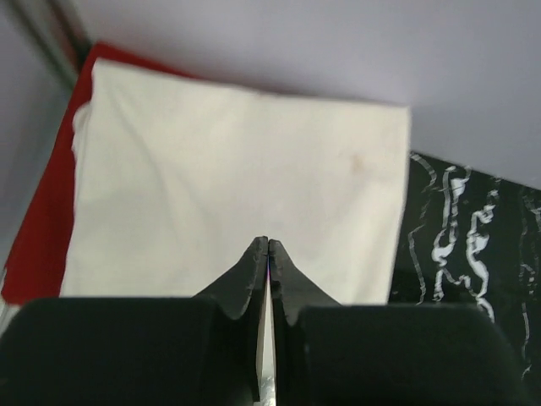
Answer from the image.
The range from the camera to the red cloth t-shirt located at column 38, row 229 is 9.4 inches.
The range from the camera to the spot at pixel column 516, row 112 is 10.0 inches.
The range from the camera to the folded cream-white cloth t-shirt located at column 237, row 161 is 9.9 inches.
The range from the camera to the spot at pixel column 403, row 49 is 8.6 inches.
